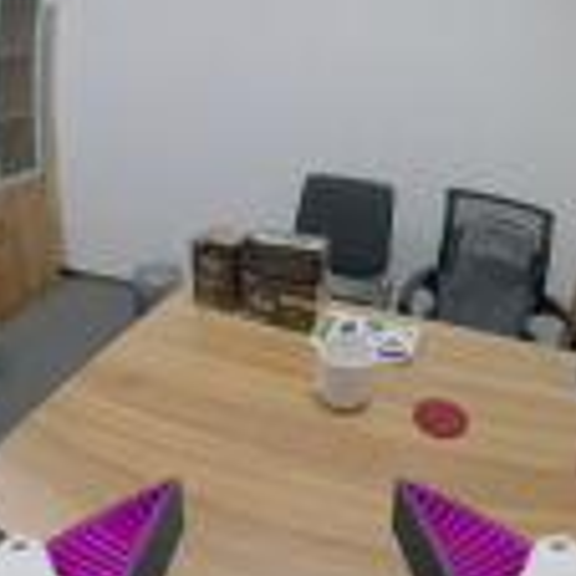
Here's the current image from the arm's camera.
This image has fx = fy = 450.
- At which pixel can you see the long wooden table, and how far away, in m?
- <206, 466>, 0.5 m
